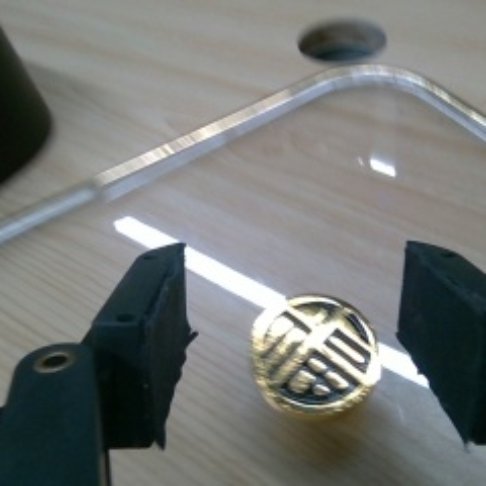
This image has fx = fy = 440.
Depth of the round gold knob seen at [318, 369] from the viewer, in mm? 109
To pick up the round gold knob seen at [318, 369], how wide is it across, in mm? 31
